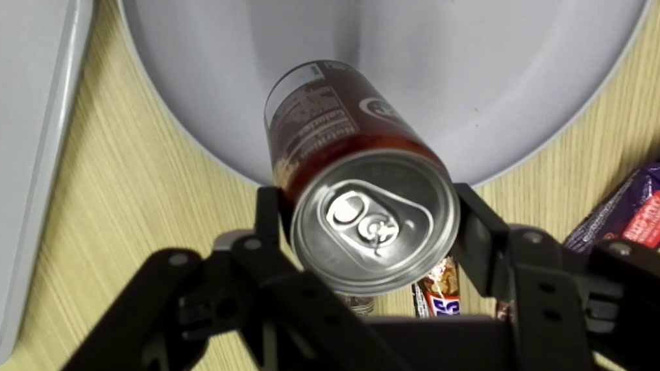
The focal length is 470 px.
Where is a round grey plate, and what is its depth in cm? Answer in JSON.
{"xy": [481, 22], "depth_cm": 25.1}
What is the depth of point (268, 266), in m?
0.11
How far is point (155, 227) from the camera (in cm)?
34.7
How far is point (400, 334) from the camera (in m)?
0.09
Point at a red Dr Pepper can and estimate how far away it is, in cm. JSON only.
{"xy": [363, 179], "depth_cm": 14.1}
